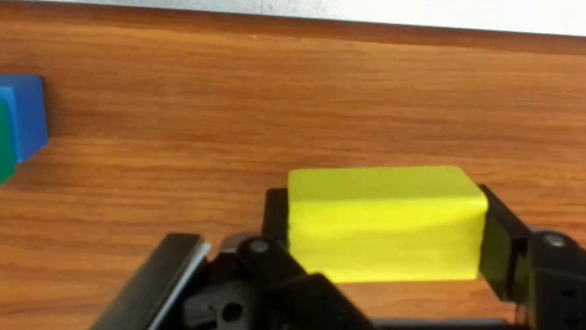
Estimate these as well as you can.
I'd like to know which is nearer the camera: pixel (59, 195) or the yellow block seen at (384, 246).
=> The yellow block seen at (384, 246), it seems.
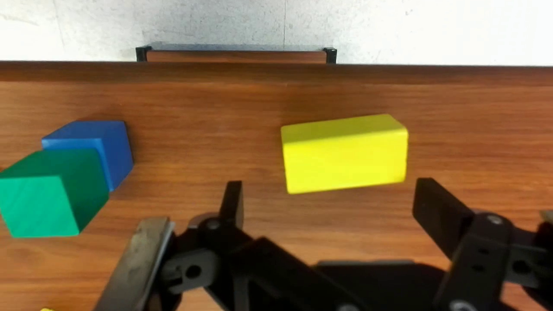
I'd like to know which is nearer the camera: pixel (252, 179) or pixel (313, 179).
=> Pixel (313, 179), it seems.
